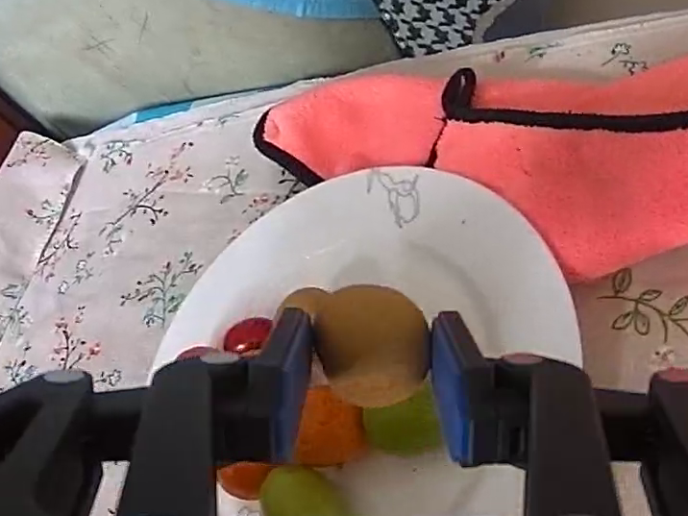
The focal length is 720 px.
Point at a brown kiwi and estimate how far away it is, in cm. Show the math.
Position in the image: (374, 334)
Endpoints: (370, 285), (373, 407)
Size in the image = √((373 - 370)² + (407 - 285)²) = 122 px
Actual size ≈ 2.4 cm
Depth = focal length × actual size / size in the image = 720 × 2.4 / 122 = 14.2 cm
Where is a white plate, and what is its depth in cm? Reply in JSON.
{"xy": [427, 234], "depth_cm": 28.0}
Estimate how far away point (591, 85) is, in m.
0.28
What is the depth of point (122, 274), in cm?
40.1
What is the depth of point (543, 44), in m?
0.33
